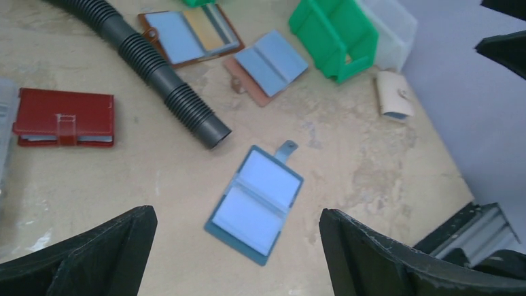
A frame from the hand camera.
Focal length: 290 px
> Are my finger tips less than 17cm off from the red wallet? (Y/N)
N
